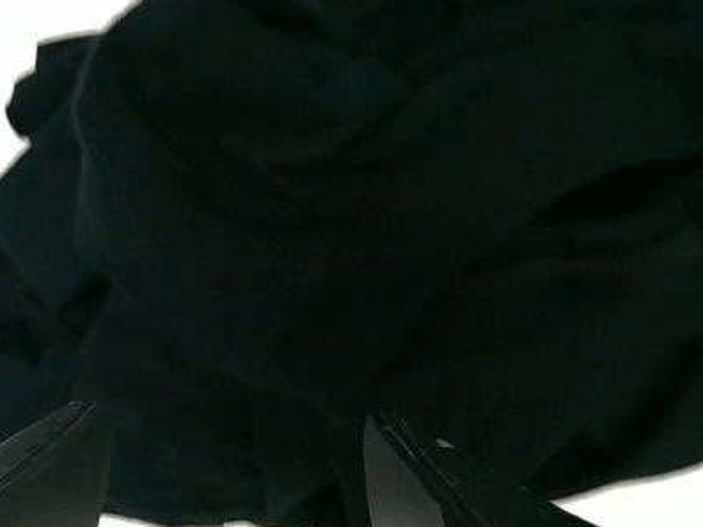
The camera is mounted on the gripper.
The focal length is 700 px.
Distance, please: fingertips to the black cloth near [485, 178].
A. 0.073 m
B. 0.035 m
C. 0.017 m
A.
